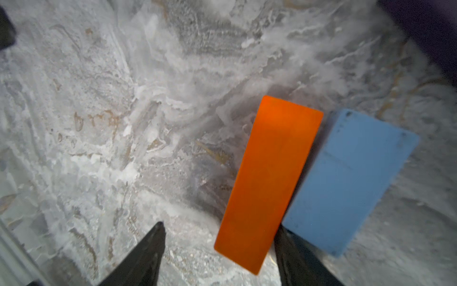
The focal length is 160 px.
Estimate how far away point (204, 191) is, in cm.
10.4
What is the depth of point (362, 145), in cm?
6.5
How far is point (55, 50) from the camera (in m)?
0.142
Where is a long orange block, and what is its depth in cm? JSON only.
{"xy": [269, 178], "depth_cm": 8.0}
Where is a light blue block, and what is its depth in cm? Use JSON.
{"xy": [351, 178], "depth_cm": 6.8}
